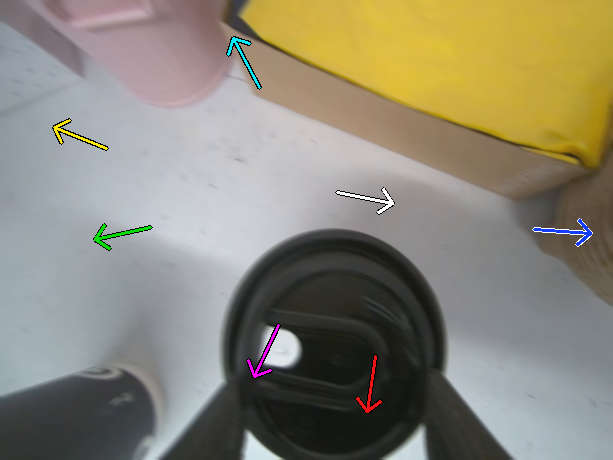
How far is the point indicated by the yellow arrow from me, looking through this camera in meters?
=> It's about 0.209 m away.
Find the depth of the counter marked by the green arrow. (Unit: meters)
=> Somewhere near 0.196 m.
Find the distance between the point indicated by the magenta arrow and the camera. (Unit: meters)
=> Roughly 0.092 m from the viewpoint.
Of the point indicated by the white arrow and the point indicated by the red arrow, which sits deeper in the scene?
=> The point indicated by the white arrow is deeper.
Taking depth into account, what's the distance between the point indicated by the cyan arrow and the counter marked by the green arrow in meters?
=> Roughly 0.160 m.
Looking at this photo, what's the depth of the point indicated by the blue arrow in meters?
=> Around 0.115 m.
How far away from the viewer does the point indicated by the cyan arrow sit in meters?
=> Depth: 0.146 m.
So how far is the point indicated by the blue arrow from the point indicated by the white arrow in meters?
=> The distance is about 0.102 m.
